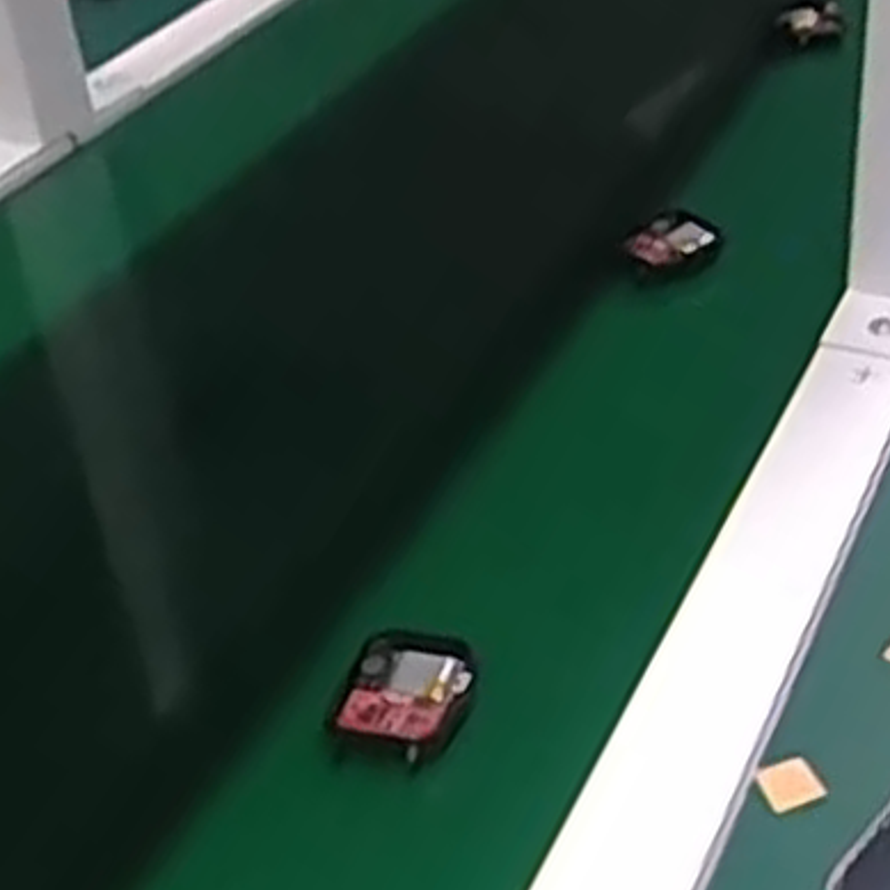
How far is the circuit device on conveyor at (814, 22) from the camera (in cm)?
87.0
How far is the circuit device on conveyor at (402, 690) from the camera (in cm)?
45.9
